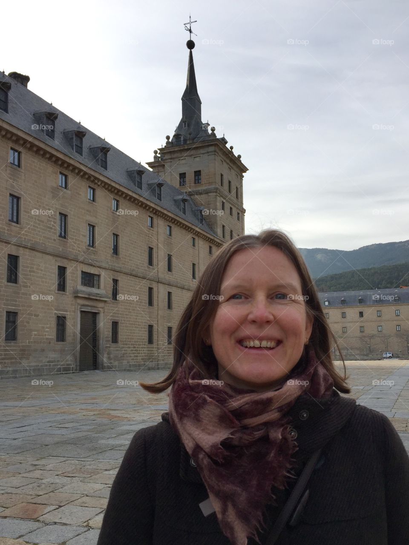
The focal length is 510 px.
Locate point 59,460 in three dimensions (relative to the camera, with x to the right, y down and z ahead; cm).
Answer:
(-167, 217, 584)

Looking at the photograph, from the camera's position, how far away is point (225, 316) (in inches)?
65.7

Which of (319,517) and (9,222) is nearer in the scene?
(319,517)

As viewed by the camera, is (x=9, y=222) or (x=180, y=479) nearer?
(x=180, y=479)

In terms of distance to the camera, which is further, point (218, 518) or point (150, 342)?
point (150, 342)

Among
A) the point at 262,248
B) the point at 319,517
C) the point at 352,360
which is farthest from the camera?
the point at 352,360

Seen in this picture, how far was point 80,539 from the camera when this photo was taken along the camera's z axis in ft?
11.2

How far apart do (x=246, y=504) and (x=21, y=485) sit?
4.10 m

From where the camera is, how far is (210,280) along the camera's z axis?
70.6 inches

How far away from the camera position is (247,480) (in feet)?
4.81

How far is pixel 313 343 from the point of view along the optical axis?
1900mm

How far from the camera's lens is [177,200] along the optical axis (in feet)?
143

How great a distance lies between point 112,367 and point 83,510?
27156mm

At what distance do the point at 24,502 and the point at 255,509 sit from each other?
3518 mm

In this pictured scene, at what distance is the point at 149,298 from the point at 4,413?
2547 centimetres

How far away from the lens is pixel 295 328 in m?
1.65

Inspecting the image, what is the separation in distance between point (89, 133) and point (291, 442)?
34475mm

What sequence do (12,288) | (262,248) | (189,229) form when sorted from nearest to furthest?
(262,248) → (12,288) → (189,229)

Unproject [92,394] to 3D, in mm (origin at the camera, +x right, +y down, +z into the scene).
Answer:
(-3291, 3578, 14859)

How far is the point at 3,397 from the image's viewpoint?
14.3m

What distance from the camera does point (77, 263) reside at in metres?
27.9

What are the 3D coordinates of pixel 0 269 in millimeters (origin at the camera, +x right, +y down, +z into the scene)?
(-9094, -124, 22609)

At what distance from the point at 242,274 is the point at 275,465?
1.98 feet
